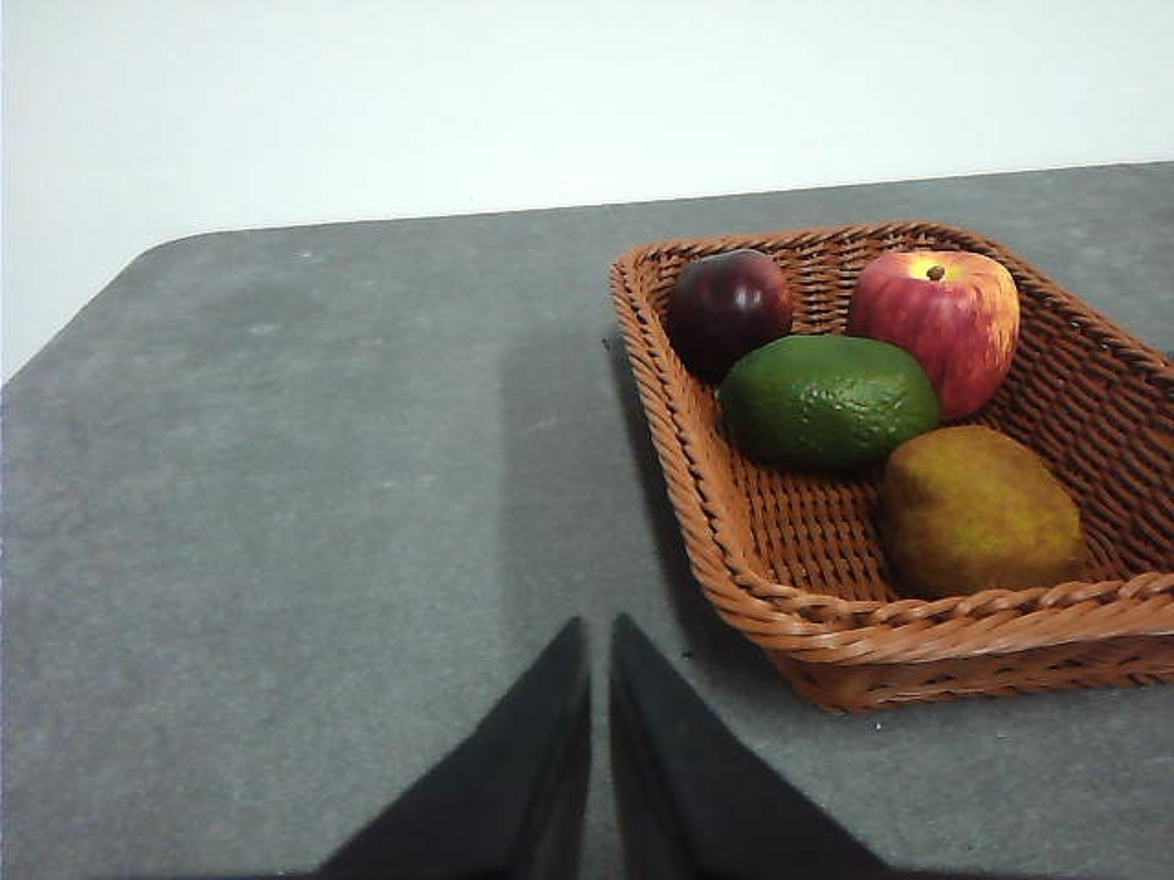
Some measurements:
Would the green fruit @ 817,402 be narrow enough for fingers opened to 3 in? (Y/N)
Y.
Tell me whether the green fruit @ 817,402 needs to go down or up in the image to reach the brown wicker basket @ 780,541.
Down.
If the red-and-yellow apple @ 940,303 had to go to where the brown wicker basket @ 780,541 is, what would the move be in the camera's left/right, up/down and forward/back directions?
2.8 in left, 3.7 in down, 1.2 in back.
